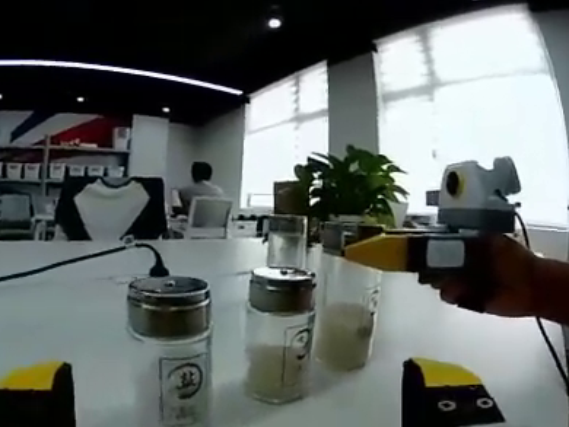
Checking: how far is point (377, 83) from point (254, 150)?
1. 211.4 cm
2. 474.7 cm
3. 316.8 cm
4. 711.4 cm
1
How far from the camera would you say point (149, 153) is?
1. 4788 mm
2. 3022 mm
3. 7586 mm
1
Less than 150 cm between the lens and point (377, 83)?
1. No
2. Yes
1
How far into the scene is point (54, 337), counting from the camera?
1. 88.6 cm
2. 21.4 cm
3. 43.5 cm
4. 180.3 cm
2
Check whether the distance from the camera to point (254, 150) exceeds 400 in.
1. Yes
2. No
2
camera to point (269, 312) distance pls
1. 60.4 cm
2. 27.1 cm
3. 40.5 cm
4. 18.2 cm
4
